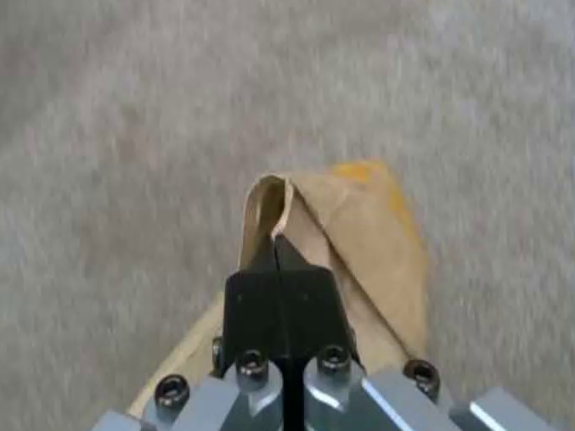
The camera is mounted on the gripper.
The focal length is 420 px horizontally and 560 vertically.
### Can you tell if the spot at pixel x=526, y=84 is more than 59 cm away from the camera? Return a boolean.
false

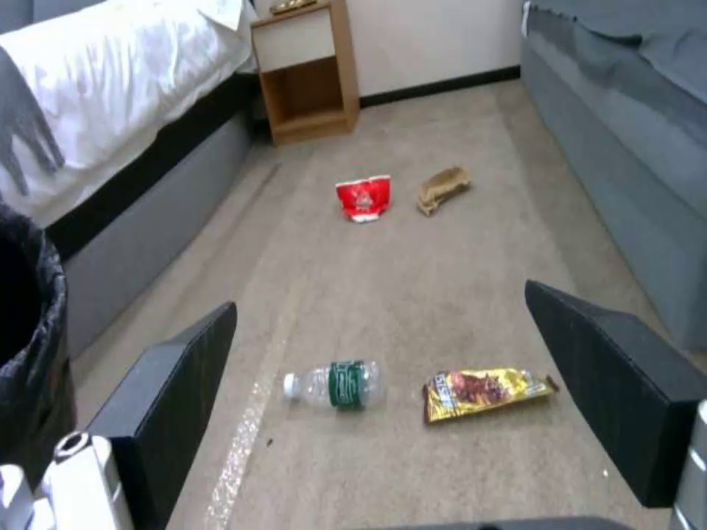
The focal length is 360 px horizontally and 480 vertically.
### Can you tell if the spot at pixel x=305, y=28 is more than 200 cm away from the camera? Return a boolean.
false

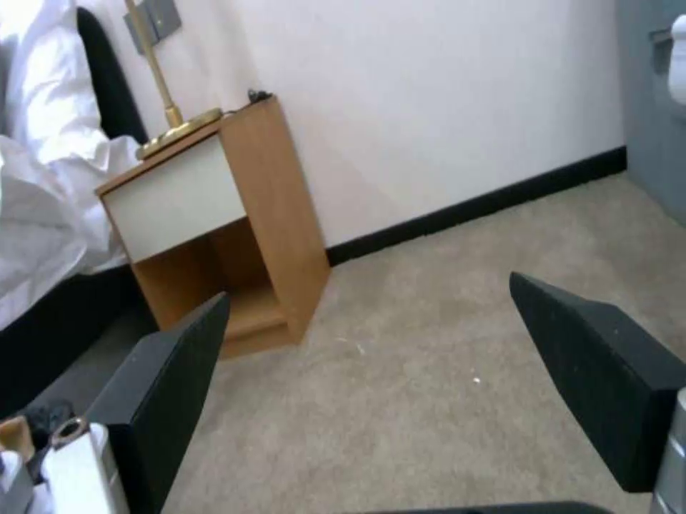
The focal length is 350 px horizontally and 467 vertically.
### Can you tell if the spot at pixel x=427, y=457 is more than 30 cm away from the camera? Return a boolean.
true

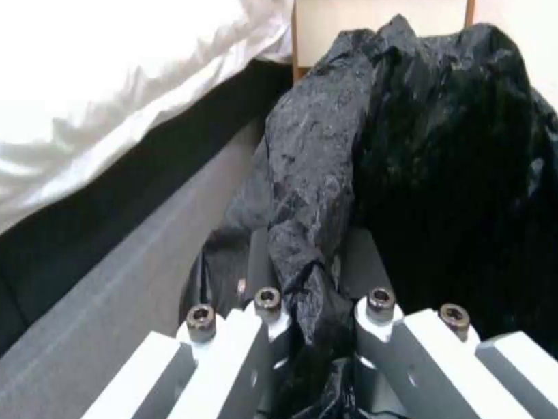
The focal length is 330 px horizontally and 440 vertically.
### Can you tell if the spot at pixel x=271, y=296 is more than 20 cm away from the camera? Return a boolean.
false

